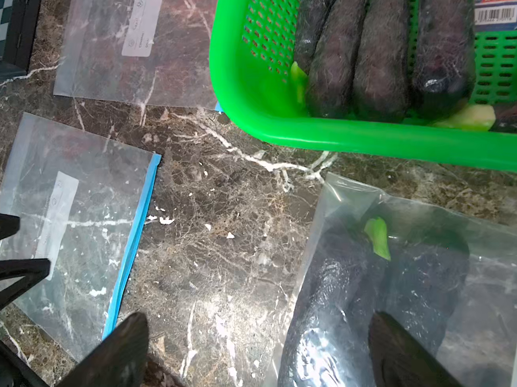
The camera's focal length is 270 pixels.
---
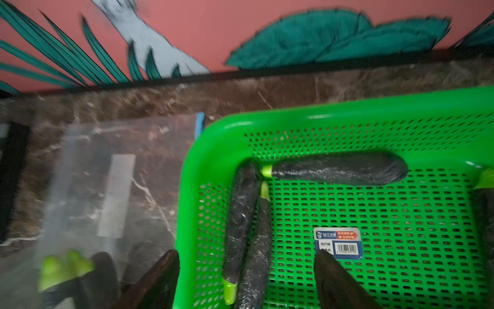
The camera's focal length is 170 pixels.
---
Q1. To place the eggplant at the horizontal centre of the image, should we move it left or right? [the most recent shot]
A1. left

